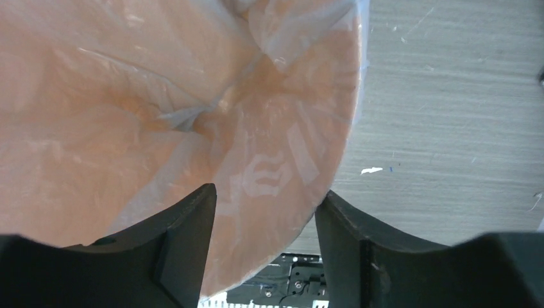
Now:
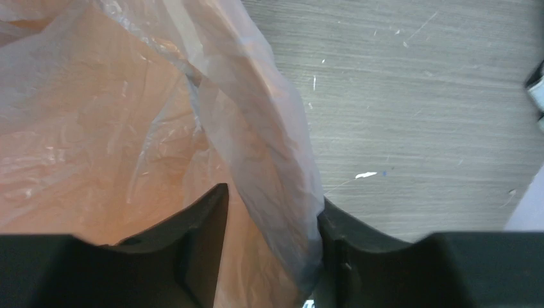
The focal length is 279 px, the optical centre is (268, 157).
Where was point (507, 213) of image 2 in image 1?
[536, 219]
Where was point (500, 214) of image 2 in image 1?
[527, 220]
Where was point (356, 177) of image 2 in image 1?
[362, 172]
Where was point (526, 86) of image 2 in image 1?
[540, 80]
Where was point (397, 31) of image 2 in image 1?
[394, 28]
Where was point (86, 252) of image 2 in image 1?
on the gripper
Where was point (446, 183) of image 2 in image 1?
[460, 182]
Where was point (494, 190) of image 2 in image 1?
[516, 192]
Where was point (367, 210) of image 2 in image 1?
[376, 207]
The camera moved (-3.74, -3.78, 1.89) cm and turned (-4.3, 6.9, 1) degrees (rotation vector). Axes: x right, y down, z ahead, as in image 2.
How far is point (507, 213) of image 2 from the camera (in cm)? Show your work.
Match in image 1: (536, 219)
Lens distortion: small
Without the rotation = (536, 219) rotated by (4.3, -6.9, -1) degrees = (476, 189)
Parallax in x = 476 - 507 = -31 px
Pixels from centre = 476 - 268 = 208 px
Depth = (focal length * move right - pixels from centre * move ahead) / parallax = (279 * (-3.74) - 208 * 1.89) / (-31) = (-1043.46 - 393.12) / (-31) = -1436.58 / (-31) = 46.3 cm
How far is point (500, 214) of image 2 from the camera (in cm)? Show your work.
Match in image 1: (527, 220)
Lens distortion: small
Without the rotation = (527, 220) rotated by (4.3, -6.9, -1) degrees = (469, 190)
Parallax in x = 469 - 500 = -31 px
Pixels from centre = 469 - 268 = 201 px
Depth = (focal length * move right - pixels from centre * move ahead) / parallax = (279 * (-3.74) - 201 * 1.89) / (-31) = (-1043.46 - 379.89) / (-31) = -1423.35 / (-31) = 45.9 cm
